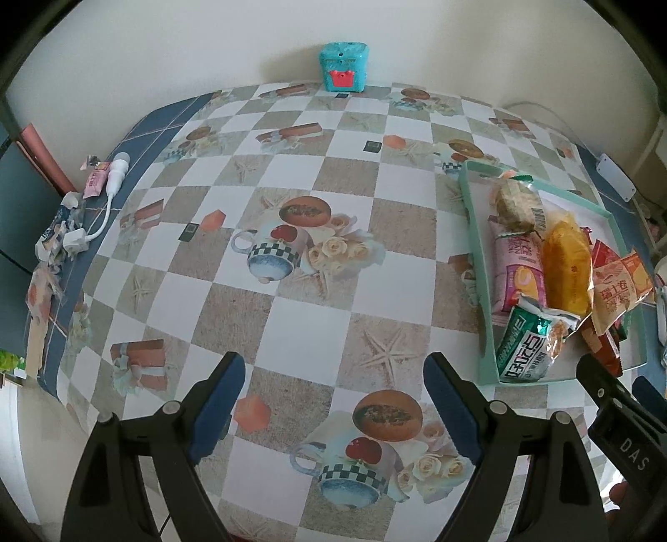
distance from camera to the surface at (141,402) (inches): 7.0
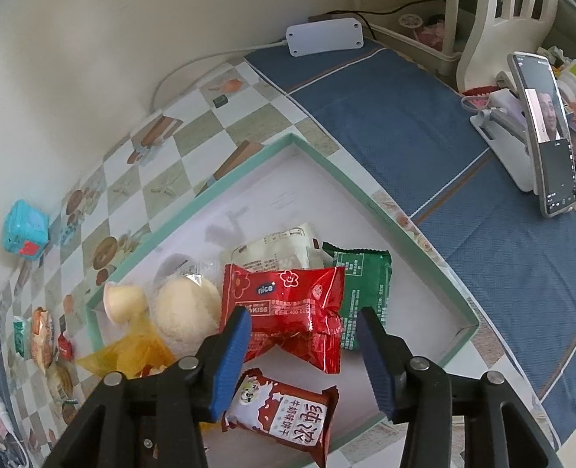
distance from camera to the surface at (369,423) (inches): 5.5
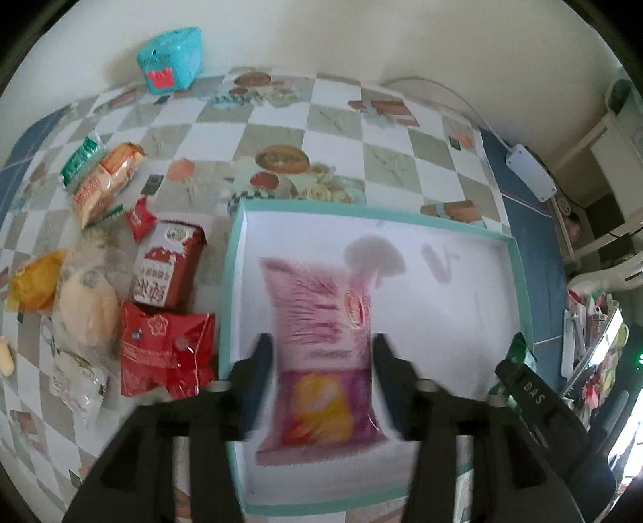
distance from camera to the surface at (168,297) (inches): 5.7
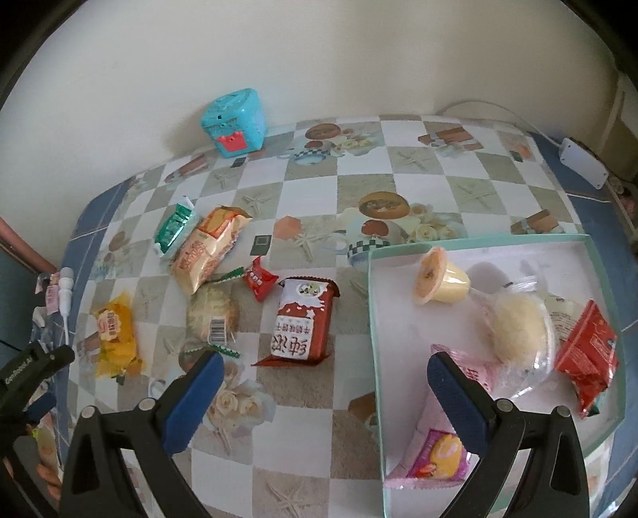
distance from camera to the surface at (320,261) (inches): 8.9
